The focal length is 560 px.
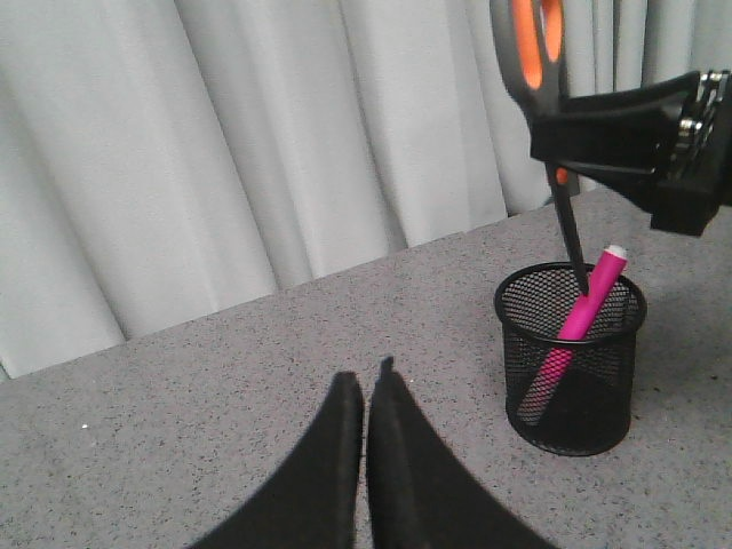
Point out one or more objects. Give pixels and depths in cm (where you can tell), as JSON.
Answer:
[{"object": "slim pink pen", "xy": [578, 321], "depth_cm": 35.7}, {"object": "small black wire-mesh bin", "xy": [569, 358]}]

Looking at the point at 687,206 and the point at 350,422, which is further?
the point at 687,206

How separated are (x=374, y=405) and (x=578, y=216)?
59.9cm

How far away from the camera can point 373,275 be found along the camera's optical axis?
0.606 m

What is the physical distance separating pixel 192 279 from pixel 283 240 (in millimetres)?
101

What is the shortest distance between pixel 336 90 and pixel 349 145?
0.056 metres

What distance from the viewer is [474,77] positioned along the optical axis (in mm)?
578

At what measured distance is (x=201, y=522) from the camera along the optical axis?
37.0 cm

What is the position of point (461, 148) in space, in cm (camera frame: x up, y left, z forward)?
(11.1, -10.1, 60.1)

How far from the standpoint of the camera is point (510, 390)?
383 mm

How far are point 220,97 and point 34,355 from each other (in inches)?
11.87

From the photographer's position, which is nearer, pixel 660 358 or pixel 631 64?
pixel 660 358

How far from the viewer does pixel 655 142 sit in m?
0.257

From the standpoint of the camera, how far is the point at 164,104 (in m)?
0.469

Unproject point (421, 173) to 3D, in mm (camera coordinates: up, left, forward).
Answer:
(85, -59, 610)

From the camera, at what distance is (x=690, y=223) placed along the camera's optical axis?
0.223 meters

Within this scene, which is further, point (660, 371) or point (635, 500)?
point (660, 371)

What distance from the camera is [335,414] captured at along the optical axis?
0.091 meters
